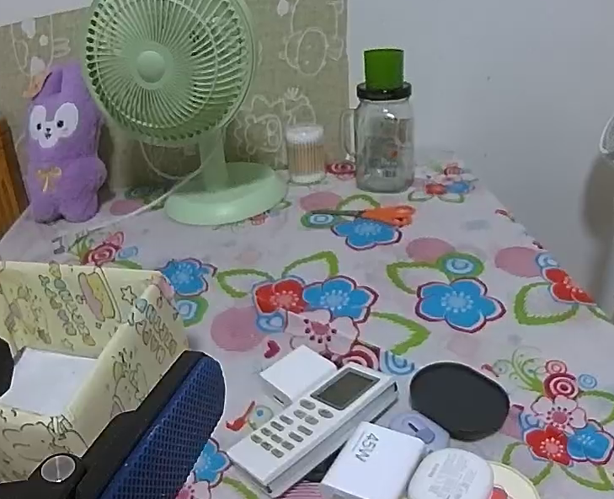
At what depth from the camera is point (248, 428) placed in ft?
1.180

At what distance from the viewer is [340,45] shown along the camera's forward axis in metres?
0.725

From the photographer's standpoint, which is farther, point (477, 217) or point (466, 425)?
point (477, 217)

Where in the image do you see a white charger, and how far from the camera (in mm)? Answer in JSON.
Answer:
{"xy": [381, 465], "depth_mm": 288}

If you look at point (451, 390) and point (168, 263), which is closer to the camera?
point (451, 390)

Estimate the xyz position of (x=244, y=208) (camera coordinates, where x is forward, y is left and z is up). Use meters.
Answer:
(0.660, 0.080, 0.051)

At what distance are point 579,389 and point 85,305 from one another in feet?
1.275

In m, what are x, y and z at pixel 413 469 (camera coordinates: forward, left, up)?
(0.287, -0.057, -0.133)

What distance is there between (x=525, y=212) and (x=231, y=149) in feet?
1.744

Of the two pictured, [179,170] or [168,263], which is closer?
[168,263]

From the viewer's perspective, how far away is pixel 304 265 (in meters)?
0.547

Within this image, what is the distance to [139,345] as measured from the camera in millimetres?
324

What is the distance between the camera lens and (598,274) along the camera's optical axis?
38.12 inches

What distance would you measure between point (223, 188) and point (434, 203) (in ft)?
0.918

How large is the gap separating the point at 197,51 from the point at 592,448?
0.508 m

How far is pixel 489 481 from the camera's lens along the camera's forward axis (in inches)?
10.36

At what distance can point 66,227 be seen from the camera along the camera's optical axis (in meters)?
0.691

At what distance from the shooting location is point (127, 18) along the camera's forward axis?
0.505m

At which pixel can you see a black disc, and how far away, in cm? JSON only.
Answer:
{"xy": [459, 399], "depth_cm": 33.6}

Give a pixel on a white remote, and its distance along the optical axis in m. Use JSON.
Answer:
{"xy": [312, 427], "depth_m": 0.322}
